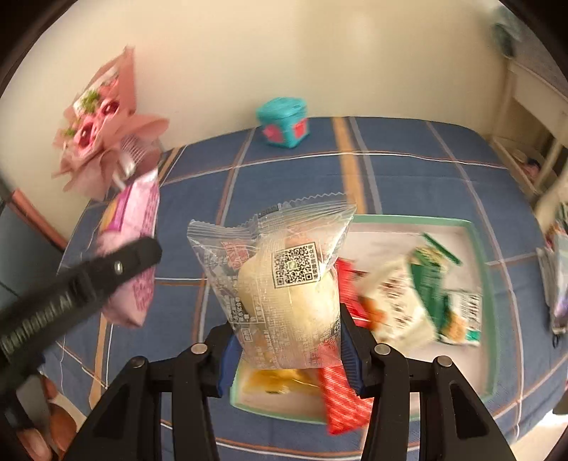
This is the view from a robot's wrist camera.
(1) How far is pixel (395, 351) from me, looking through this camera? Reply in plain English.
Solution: 7.2 cm, roughly.
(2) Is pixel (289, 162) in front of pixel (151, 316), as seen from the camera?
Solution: no
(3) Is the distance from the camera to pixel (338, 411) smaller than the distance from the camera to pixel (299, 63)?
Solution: yes
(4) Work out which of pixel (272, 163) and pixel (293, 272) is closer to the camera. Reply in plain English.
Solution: It's pixel (293, 272).
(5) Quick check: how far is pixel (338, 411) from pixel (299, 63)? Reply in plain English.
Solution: 56.3 cm or so.
